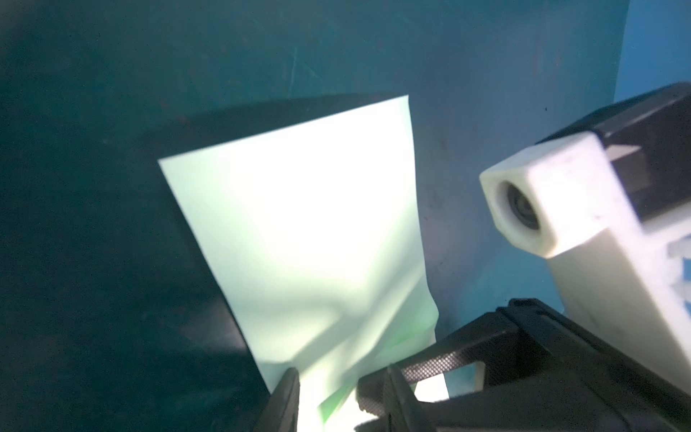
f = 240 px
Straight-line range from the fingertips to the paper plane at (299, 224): 55 millimeters.
